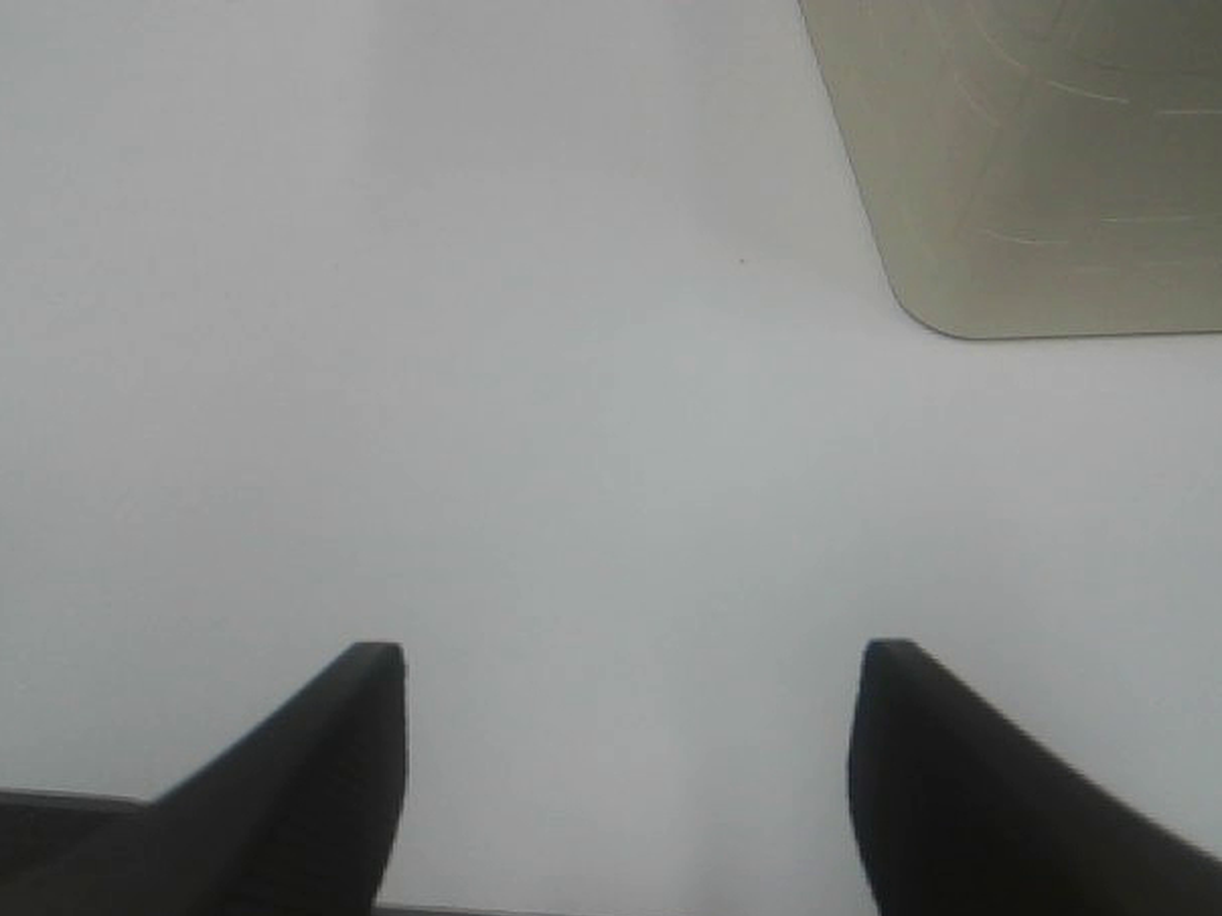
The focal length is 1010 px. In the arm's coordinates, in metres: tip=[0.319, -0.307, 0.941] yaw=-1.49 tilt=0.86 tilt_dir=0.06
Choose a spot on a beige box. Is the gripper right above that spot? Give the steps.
Beige box: pixel (1077, 165)
Going straight down, the gripper lands at: (595, 888)
Error right in the picture ≈ 0.158 m
Error up in the picture ≈ 0.218 m
Picture right, in the arm's axes = (cos(yaw), sin(yaw)) = (cos(-1.49), sin(-1.49)) = (0.081, -0.997)
Picture up, in the arm's axes = (-sin(yaw), cos(yaw)) = (0.997, 0.081)
Move = error right × picture right + error up × picture up = 0.158 × (0.081, -0.997) + 0.218 × (0.997, 0.081) = (0.230, -0.140) m
New position = tip + move = (0.319, -0.307) + (0.230, -0.140) = (0.549, -0.447) m
Distance to move = √(0.230² + (-0.140)²) = 0.269 m
Lined up (within 0.02 m)? 0.269 ≥ 0.02, so no
